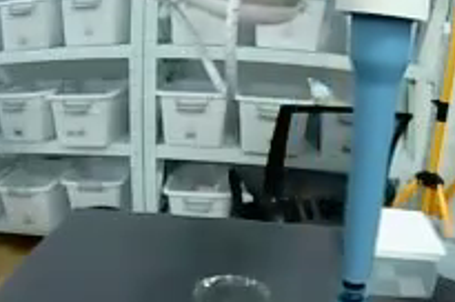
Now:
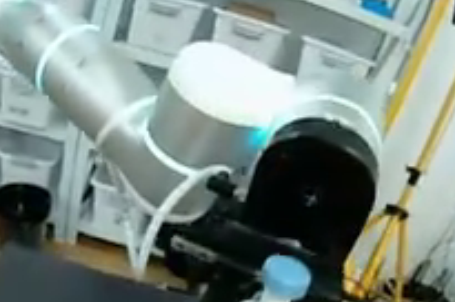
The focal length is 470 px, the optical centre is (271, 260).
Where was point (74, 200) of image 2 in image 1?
[149, 207]
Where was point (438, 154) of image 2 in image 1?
out of view
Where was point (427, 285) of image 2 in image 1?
out of view
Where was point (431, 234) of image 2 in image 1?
out of view
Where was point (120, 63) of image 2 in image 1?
out of view
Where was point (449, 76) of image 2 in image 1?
out of view
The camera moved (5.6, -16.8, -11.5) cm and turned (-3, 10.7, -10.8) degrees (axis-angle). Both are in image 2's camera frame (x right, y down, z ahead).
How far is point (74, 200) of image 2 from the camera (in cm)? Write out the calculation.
In image 1: (149, 207)
Lens distortion: too large to triangulate
Estimated depth ≈ 197.8 cm
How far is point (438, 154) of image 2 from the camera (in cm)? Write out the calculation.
In image 1: out of view, so can't triangulate
Estimated depth ≈ 239.9 cm
